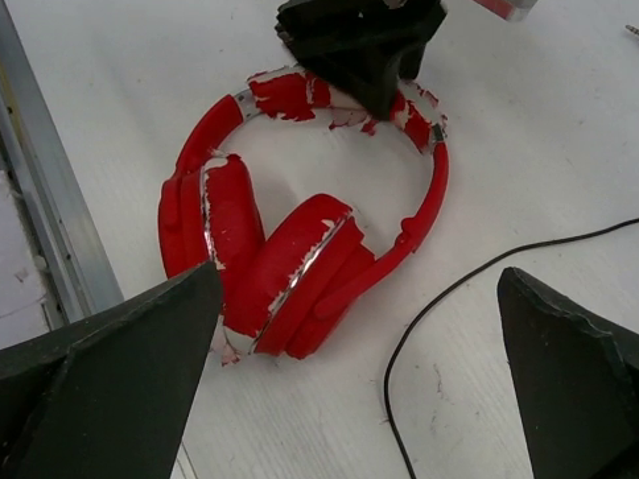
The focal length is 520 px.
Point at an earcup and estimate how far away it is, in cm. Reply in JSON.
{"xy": [316, 240], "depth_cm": 24.4}
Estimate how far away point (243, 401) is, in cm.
29.3
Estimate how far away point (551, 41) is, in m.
0.366
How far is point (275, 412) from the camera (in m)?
0.289
